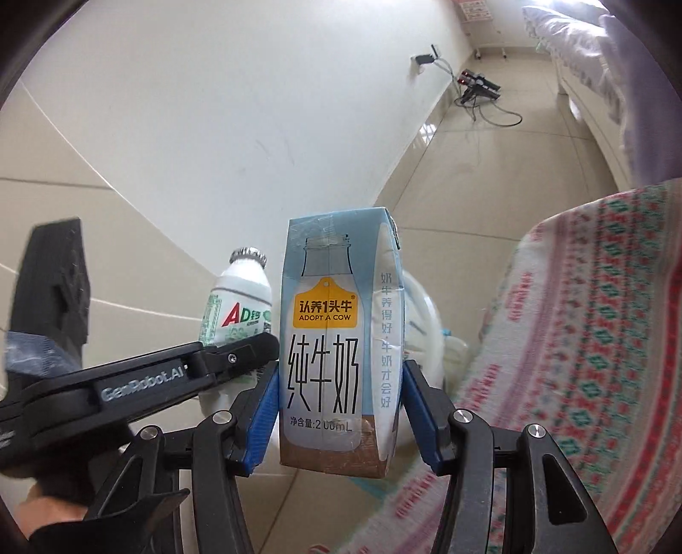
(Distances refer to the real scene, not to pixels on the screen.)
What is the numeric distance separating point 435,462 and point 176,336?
0.303 metres

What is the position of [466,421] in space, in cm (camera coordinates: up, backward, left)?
(-3.8, -6.9, -3.8)

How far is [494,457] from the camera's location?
5.3cm

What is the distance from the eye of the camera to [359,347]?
0.306 feet

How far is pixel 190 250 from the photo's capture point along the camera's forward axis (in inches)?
14.09

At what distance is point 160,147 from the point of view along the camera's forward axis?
27.4 cm

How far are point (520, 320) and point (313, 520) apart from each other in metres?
0.542

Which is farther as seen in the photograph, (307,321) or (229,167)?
(229,167)

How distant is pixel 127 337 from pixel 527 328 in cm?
35.9

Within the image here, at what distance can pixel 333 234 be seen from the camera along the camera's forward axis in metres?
0.105

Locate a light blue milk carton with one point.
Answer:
(337,340)

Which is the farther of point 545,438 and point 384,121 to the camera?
point 384,121

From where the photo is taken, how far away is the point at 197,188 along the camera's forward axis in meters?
0.342

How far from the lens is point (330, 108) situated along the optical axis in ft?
1.629

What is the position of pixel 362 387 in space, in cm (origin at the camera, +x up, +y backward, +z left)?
(-3.2, -9.0, -0.7)

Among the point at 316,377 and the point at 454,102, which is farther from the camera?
the point at 454,102

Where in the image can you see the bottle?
(240,303)

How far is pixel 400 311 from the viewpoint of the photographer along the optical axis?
0.307 ft

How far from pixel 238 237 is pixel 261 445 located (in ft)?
1.342
